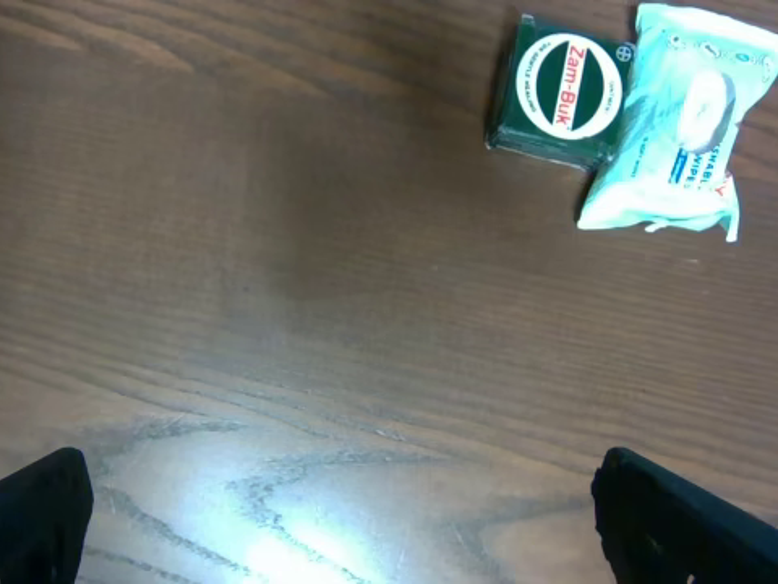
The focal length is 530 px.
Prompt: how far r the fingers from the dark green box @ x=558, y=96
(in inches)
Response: 9.6 in.

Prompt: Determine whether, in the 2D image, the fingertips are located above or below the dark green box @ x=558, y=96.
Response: Below.

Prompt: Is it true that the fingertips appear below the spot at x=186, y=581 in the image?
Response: No.

